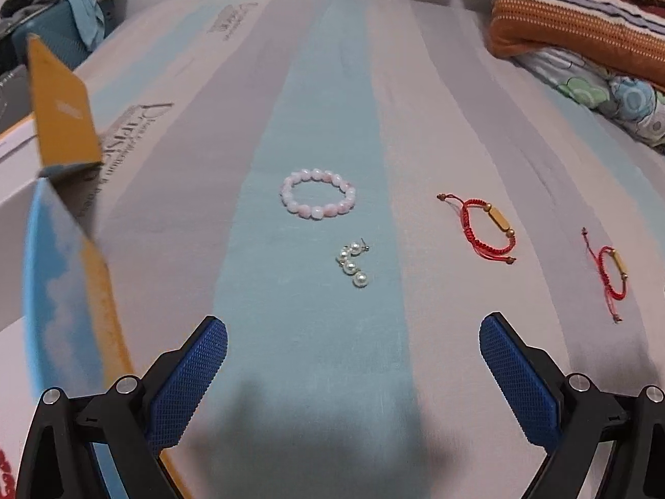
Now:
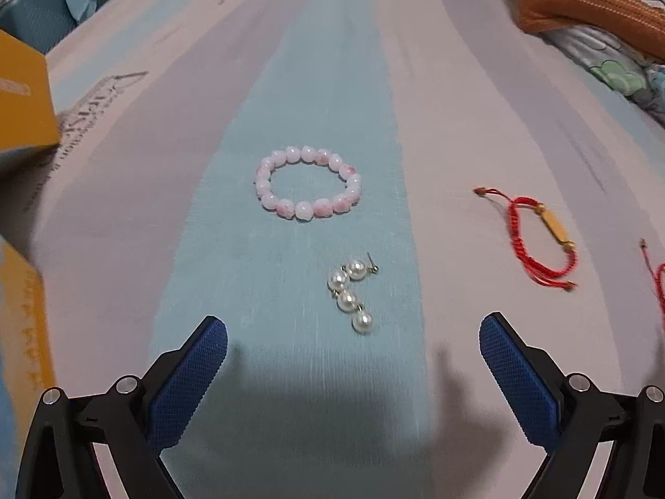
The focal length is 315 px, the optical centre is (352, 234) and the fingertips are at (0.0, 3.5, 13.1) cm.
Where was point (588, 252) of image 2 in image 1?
[528, 237]
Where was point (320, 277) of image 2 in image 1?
[330, 255]
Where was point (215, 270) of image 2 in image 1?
[257, 253]
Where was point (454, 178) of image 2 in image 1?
[423, 189]
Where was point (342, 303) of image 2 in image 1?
[346, 268]
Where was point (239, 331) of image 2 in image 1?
[277, 289]
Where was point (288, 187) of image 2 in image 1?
[305, 197]
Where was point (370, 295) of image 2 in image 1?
[365, 263]
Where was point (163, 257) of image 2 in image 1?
[216, 246]
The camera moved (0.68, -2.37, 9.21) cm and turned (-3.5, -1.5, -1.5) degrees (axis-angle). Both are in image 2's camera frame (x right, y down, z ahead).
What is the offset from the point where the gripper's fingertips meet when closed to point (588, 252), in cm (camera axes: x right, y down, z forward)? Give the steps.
In image 1: (528, 237)
Lens distortion: too large to triangulate
Estimated depth ≈ 20.1 cm
Right of the camera ≈ 19.0 cm
Down from the camera ≈ 1.5 cm
Offset = (right, down, depth) − fingertips = (19.0, 1.5, 20.1) − (0.0, 3.5, 13.1) = (19.0, -2.0, 7.0) cm
Between the fingers? no
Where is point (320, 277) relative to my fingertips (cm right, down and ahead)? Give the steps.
In image 1: (330, 255)
Lens distortion: small
Corrected for the turn = (330, 255) rotated by (3.5, 1.5, 1.5) degrees = (338, 235)
Disparity in y = 235 − 277 = -42 px
Pixels from centre = 235 − 234 = 1 px
Depth = (focal length × move down − pixels from centre × move ahead) / disparity = (315 × (-2.37) − 1 × 9.21) / (-42) = (-746.55 − 9.21) / (-42) = -755.76 / (-42) = 18.0 cm
Right of the camera = (x − centre x) × depth / focal length = (320 − 352) × 18.0 / 315 = -1.8 cm
Down from the camera = (y − centre y) × depth / focal length = (277 − 234) × 18.0 / 315 = 2.5 cm
Offset = (right, down, depth) − fingertips = (-1.8, 2.5, 18.0) − (0.0, 3.5, 13.1) = (-1.8, -1.0, 4.9) cm
Between the fingers? no
